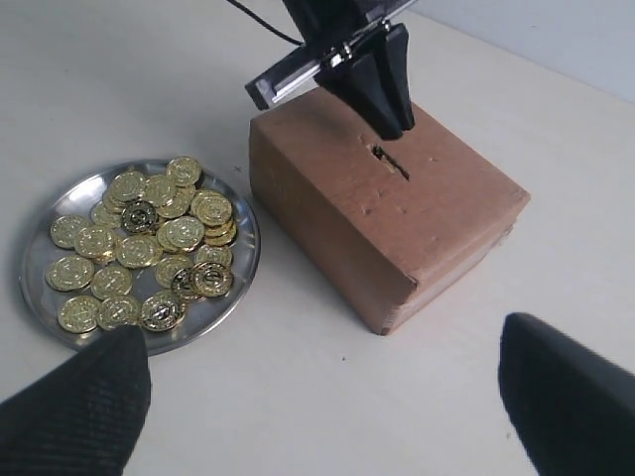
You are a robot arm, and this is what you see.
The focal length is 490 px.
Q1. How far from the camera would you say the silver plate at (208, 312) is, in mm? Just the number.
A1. 413

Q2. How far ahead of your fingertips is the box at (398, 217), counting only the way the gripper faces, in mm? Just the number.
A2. 234

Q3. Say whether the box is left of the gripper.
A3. no

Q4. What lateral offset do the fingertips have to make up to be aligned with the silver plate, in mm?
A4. 89 left

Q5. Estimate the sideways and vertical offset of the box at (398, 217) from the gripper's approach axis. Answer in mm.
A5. 62 right and 51 down

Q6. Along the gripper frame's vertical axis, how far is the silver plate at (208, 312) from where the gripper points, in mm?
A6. 145 down

